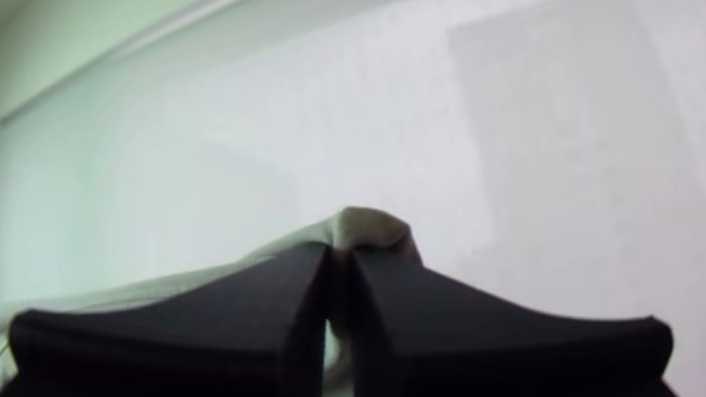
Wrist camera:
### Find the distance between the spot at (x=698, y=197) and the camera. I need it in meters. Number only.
0.475

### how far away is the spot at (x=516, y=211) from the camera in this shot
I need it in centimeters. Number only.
56.7

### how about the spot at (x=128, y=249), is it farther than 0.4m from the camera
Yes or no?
yes

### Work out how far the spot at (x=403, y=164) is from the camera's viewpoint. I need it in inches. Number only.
24.9

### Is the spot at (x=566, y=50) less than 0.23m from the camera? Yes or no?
no

